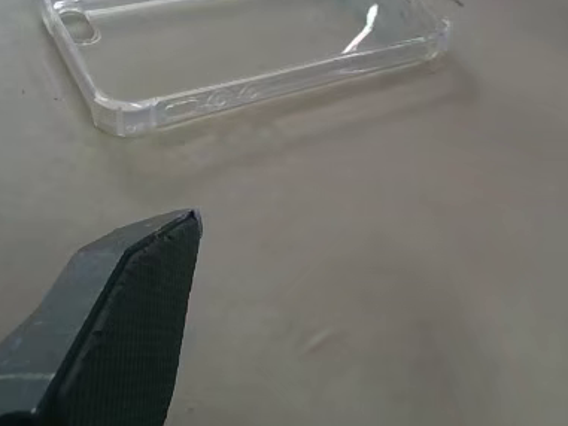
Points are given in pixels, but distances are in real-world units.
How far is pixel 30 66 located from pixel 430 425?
13.5 cm

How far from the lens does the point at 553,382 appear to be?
0.423ft

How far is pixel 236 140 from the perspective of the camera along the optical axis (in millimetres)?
160

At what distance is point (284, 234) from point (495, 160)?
0.073 m

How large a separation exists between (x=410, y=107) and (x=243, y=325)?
0.298 ft

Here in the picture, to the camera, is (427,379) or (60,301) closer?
(60,301)

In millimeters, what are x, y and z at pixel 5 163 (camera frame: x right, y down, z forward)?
(-64, -12, 144)

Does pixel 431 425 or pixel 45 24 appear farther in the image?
pixel 45 24

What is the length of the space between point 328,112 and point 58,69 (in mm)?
75

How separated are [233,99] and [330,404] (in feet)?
0.294

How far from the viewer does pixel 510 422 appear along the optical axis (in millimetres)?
123

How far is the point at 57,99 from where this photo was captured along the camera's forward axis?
0.158 m

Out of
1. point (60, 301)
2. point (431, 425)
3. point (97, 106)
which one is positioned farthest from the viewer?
point (97, 106)

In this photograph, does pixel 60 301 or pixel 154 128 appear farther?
pixel 154 128

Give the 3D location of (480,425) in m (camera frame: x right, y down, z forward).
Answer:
(0.042, 0.045, 0.123)

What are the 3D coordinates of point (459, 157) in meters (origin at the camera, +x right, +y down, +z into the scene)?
(0.053, -0.017, 0.172)

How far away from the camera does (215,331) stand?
12.7 cm

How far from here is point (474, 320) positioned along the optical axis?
0.138 metres

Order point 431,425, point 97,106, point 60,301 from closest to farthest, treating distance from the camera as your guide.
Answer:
point 60,301
point 431,425
point 97,106

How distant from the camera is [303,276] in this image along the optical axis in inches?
5.47

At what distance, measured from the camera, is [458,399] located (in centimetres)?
12.6

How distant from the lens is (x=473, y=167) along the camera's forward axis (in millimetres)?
170

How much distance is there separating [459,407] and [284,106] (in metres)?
0.095
